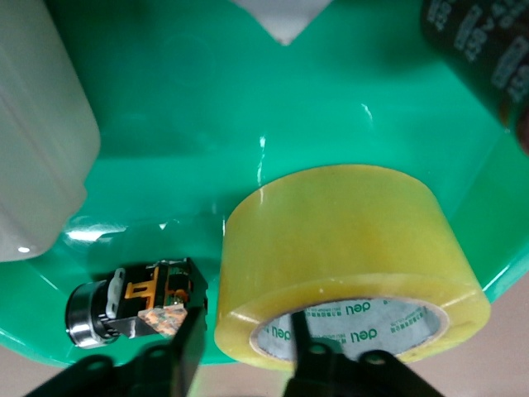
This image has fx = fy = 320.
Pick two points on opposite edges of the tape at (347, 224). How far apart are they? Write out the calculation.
Real span ≈ 9.2 cm
Edge pixels: (220, 275), (464, 257)
Apparent span = sqrt((464 - 220)^2 + (275 - 257)^2) = 245 px
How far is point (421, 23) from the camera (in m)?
0.087
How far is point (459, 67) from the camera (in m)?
0.074
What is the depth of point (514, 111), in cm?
5.8
